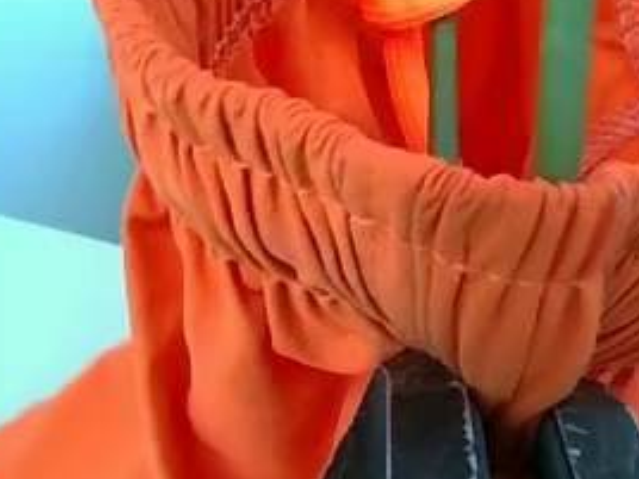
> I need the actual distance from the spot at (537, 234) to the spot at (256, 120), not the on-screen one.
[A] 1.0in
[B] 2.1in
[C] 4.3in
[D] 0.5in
[A]
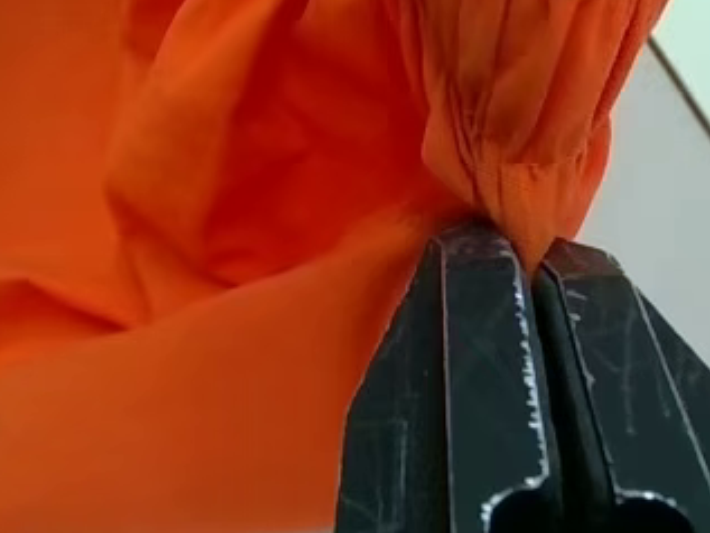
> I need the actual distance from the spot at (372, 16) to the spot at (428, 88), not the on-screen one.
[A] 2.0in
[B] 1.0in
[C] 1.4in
[B]
